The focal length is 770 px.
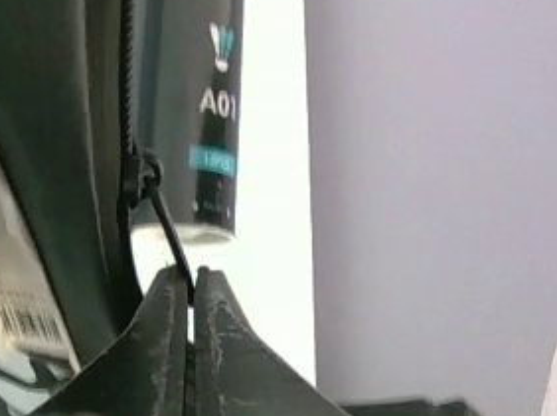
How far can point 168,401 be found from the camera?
8.6cm

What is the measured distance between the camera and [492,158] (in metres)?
0.86

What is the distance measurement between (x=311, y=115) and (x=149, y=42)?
1.449 feet

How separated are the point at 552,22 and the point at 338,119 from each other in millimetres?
250

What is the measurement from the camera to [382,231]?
2.950ft

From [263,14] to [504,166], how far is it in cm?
31.3

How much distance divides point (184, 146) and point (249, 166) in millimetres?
227

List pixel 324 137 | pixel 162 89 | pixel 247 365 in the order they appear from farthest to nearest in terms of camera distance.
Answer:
pixel 324 137 → pixel 162 89 → pixel 247 365

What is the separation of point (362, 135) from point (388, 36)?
0.388ft

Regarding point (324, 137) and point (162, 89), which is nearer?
point (162, 89)

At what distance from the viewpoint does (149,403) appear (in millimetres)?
84

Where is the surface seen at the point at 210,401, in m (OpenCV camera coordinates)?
(-0.008, 0.021, 0.086)

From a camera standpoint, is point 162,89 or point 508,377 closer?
point 162,89

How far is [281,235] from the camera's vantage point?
0.78 meters

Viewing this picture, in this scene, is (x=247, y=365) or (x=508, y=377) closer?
(x=247, y=365)

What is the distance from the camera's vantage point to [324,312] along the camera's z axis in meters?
0.92

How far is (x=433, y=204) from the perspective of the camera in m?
0.88

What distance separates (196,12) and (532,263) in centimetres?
50.8

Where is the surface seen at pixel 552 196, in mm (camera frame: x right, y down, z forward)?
(285, -13, 841)

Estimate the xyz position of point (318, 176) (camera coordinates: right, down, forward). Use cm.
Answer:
(4.6, -3.8, 92.6)

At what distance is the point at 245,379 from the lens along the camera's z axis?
92mm

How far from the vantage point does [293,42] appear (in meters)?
0.84

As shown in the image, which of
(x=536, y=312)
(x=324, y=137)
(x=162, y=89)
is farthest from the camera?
(x=324, y=137)
